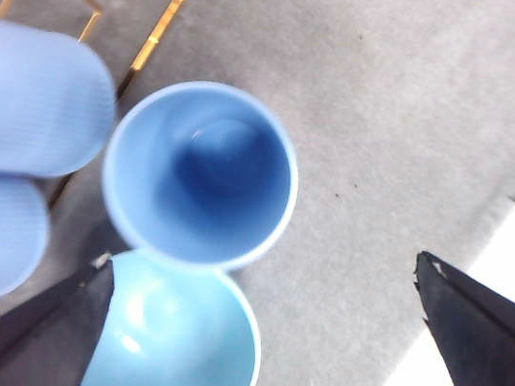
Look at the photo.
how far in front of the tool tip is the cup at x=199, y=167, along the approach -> about 0.169 metres
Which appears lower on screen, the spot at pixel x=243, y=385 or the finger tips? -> the spot at pixel x=243, y=385
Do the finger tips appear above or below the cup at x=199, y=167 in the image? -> below
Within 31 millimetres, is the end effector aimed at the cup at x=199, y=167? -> no
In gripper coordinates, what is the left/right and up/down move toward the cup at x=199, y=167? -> left by 0.046 metres, down by 0.034 metres
